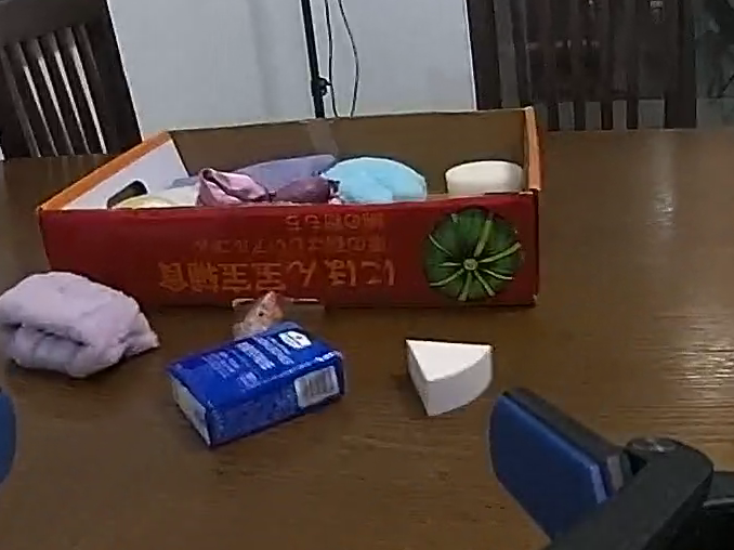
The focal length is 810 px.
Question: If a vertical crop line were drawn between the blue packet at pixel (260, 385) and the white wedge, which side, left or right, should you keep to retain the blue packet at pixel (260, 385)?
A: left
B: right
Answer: A

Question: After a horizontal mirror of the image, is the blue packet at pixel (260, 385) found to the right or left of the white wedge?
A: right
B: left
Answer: A

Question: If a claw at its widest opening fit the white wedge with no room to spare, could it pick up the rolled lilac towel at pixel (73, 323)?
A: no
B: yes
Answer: A

